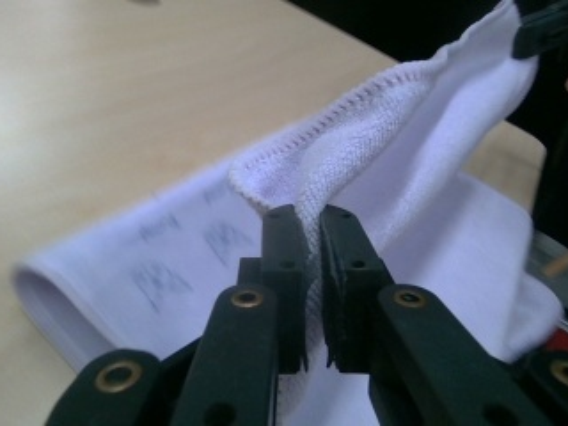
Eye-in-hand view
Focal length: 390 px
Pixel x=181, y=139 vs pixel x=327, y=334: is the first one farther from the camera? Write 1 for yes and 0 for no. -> 1
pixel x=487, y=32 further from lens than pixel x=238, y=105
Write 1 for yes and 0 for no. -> 0
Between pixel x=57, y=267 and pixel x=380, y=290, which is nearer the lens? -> pixel x=380, y=290
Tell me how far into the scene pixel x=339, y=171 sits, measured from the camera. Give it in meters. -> 0.130
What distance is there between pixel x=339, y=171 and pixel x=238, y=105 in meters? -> 0.270
